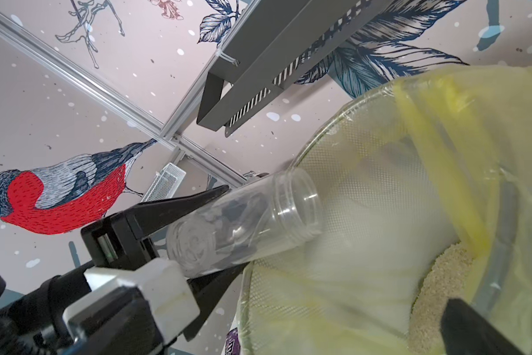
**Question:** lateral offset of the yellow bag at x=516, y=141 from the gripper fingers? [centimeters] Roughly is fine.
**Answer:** right by 12

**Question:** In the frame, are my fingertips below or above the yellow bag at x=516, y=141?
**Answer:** below

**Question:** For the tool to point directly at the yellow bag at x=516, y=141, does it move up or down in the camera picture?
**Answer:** up

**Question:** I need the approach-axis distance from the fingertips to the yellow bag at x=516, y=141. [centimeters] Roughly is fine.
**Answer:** 8

